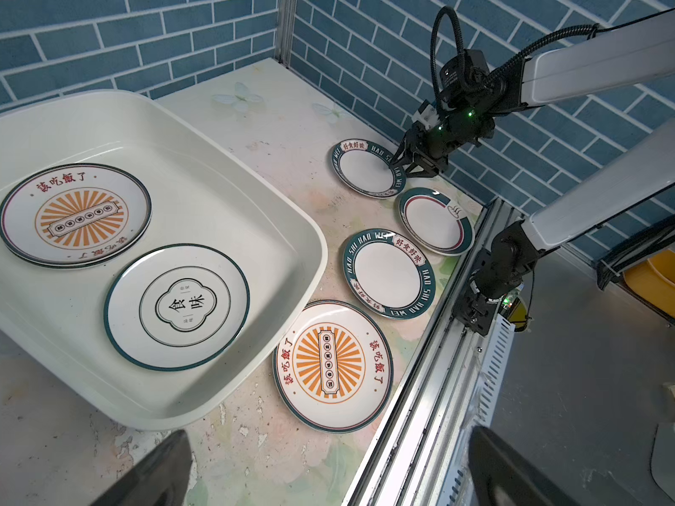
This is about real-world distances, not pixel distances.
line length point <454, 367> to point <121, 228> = 57.0 centimetres
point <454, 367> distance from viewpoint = 47.7 centimetres
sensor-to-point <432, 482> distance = 37.4 centimetres
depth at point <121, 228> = 42.1 centimetres
